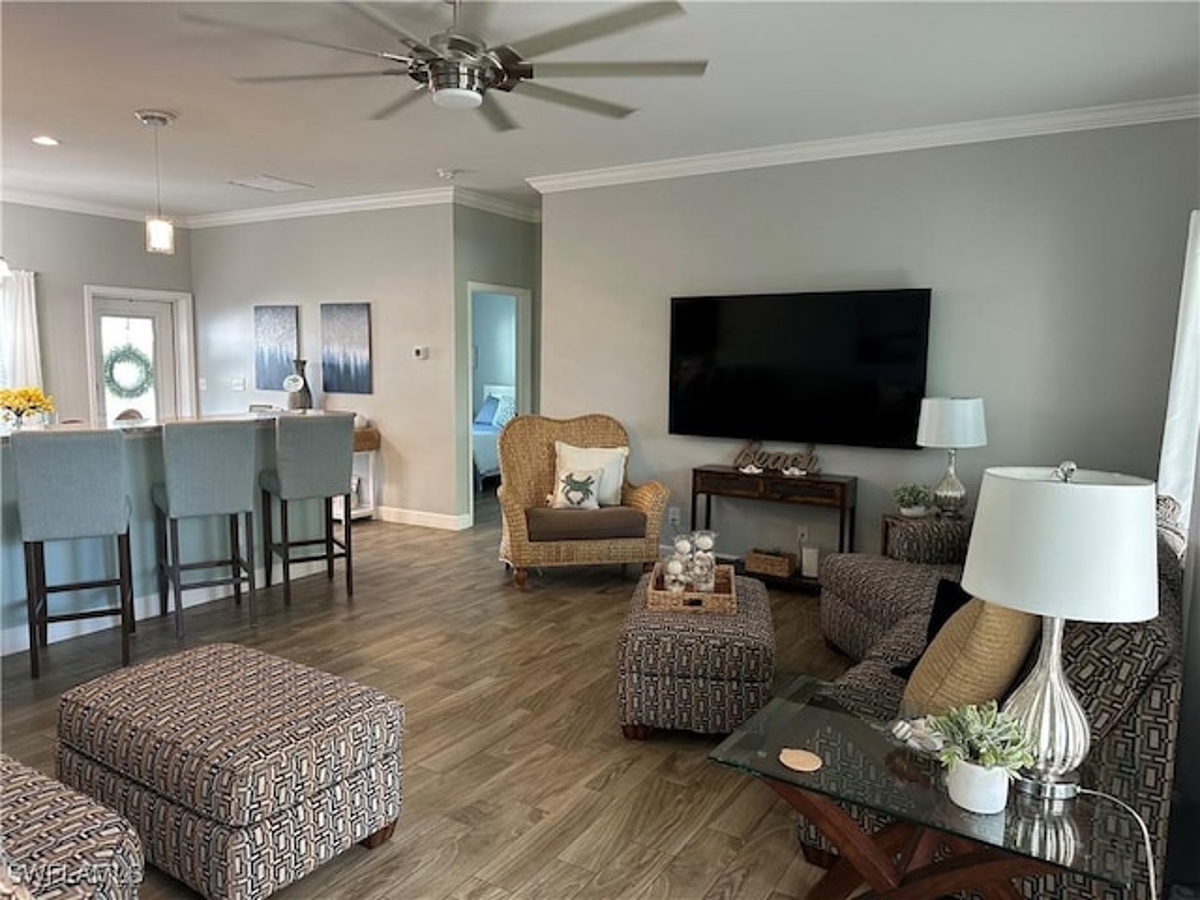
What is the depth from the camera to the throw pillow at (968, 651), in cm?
189.6
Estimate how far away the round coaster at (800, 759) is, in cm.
185.1
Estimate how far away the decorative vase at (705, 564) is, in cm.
338.3
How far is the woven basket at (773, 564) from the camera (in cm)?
507.2
